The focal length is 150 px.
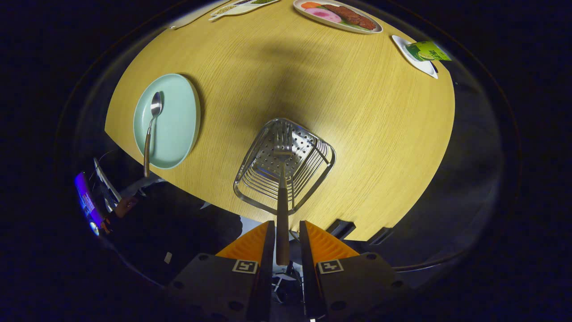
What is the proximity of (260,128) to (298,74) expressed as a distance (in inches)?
4.56

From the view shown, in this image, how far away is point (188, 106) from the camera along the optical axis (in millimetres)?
187

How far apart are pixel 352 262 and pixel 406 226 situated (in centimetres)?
39.1

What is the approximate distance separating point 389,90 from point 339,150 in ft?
0.540

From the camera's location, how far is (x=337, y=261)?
6.3 centimetres

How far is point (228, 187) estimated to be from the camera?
259mm

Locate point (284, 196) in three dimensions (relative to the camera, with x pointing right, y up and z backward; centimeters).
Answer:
(-0.6, -3.6, -15.8)

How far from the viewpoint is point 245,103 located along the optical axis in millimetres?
200

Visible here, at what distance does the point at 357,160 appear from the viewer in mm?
232

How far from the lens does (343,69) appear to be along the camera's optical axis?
0.567 feet

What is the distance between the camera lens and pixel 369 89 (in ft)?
0.603

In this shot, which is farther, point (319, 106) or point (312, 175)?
point (312, 175)

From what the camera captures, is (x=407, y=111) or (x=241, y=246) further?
(x=407, y=111)

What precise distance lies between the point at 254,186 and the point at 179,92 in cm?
25.1

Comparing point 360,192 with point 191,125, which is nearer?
point 191,125

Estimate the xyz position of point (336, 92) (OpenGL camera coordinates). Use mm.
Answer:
(72, 132, -191)

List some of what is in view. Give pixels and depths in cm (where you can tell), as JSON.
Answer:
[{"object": "green packet", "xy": [424, 51]}, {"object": "mint-green plate", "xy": [178, 120], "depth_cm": 19.9}, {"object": "table", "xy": [357, 112], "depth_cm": 20.1}, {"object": "flat tray", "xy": [241, 6]}, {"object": "fork", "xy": [282, 197], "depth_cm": 15.6}, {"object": "spoon", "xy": [151, 127]}]

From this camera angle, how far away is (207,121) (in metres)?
0.209
